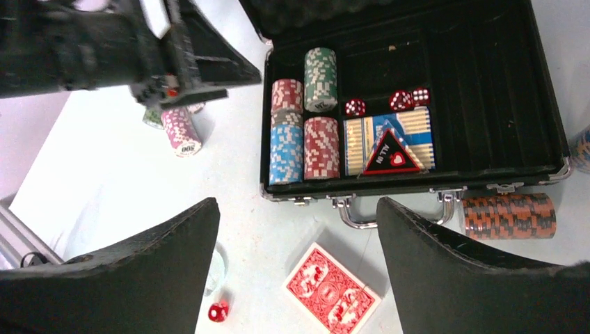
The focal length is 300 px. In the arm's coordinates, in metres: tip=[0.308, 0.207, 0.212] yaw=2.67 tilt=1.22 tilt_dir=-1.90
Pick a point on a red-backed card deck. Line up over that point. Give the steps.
Red-backed card deck: at (330, 293)
Spot straight below the gripper: (370, 235)
Error right in the image ≈ -0.042 m
Error up in the image ≈ -0.060 m
Image right, in the arm's axes = (cos(yaw), sin(yaw)) = (cos(2.67), sin(2.67)) = (-0.891, 0.454)
Image up, in the arm's axes = (-sin(yaw), cos(yaw)) = (-0.454, -0.891)
Move = error right · image right + error up · image up = -0.042 · (-0.891, 0.454) + (-0.060) · (-0.454, -0.891) = (0.065, 0.034) m
New position = tip + move = (0.308, 0.207) + (0.065, 0.034) = (0.373, 0.241) m
Length of the move = √(0.065² + 0.034²) = 0.073 m
Lined up before the move (within 0.02 m)? 0.073 ≥ 0.02, so no
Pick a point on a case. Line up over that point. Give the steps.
Case: at (467, 53)
Spot straight below the gripper: (370, 235)
Error right in the image ≈ 0.126 m
Error up in the image ≈ 0.190 m
Image right, in the arm's axes = (cos(yaw), sin(yaw)) = (cos(2.67), sin(2.67)) = (-0.891, 0.454)
Image up, in the arm's axes = (-sin(yaw), cos(yaw)) = (-0.454, -0.891)
Move = error right · image right + error up · image up = 0.126 · (-0.891, 0.454) + 0.190 · (-0.454, -0.891) = (-0.199, -0.112) m
New position = tip + move = (0.308, 0.207) + (-0.199, -0.112) = (0.109, 0.095) m
Length of the move = √((-0.199)² + (-0.112)²) = 0.228 m
Lined up before the move (within 0.02 m)? 0.228 ≥ 0.02, so no
